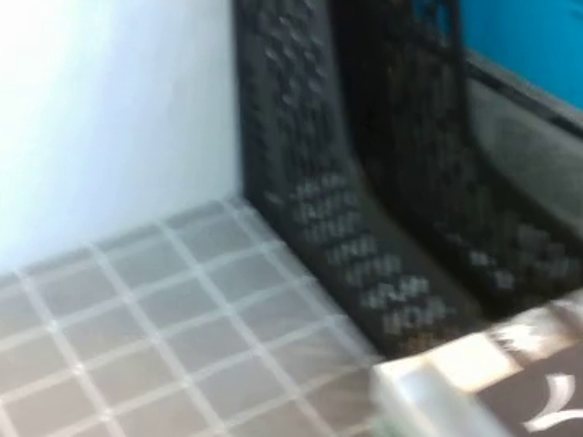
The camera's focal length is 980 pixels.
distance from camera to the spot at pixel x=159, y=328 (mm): 605
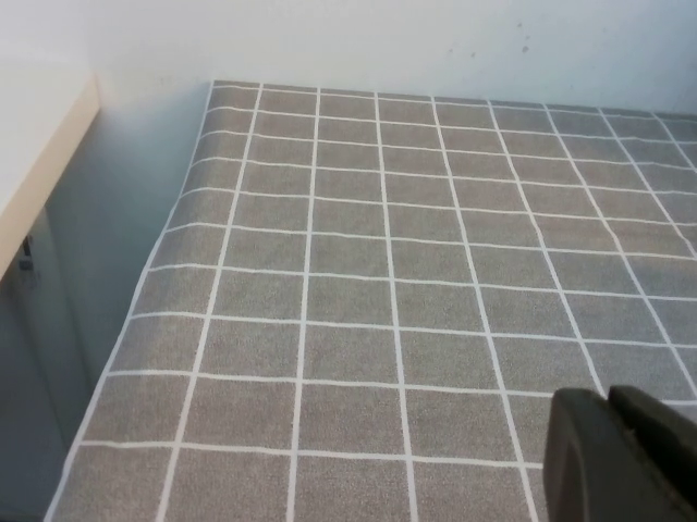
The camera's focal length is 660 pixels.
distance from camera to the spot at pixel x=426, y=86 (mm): 584
